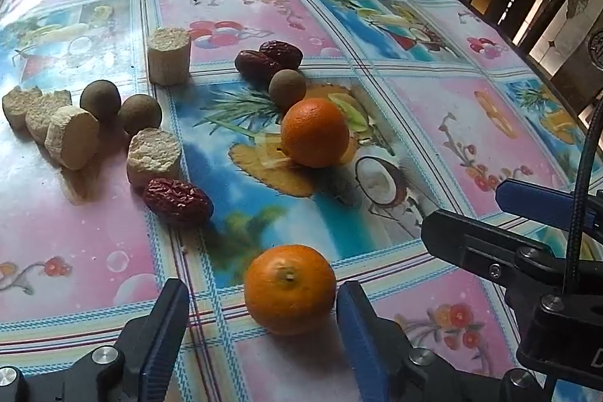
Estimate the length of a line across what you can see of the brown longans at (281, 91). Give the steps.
Physical size: about 2.3 cm
Opposite edges: (271, 100), (302, 75)
Apparent size = sqrt((302 - 271)^2 + (100 - 75)^2) = 40 px
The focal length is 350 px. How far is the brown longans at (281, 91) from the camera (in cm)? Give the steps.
Depth = focal length * physical size / apparent size = 350 * 2.3 / 40 = 20.1 cm
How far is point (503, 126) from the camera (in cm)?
23.6
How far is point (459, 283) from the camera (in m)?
0.155
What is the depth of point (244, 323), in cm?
13.3
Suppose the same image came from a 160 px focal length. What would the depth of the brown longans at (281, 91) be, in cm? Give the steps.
Depth = focal length * physical size / apparent size = 160 * 2.3 / 40 = 9.2 cm
